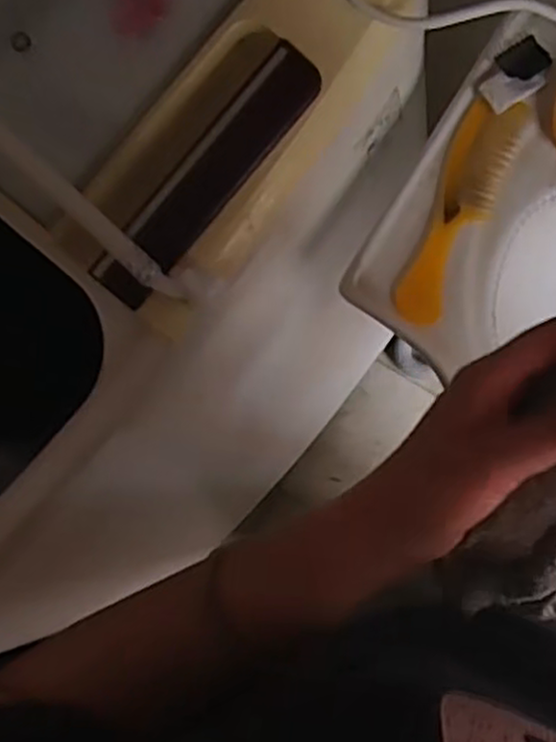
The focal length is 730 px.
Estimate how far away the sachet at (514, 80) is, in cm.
60.6
